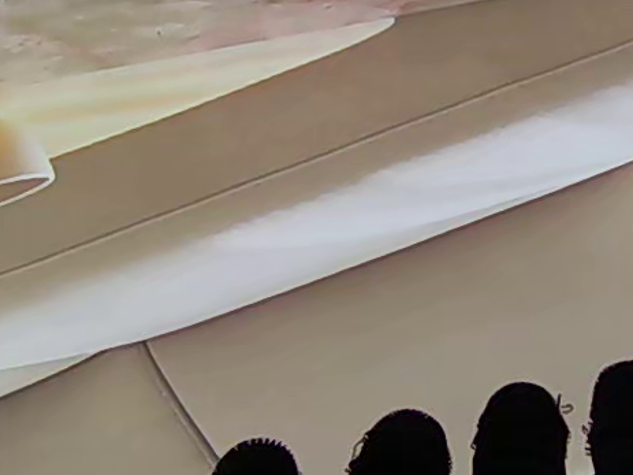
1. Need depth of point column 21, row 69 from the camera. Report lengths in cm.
It's about 49.2 cm away.
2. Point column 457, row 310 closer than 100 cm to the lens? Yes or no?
yes
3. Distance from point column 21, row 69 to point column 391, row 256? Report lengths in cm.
Just about 24.7 cm.
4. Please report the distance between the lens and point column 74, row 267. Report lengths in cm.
About 53.2 cm.
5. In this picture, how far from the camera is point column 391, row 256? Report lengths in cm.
It's about 53.0 cm away.
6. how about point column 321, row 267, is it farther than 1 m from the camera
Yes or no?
no
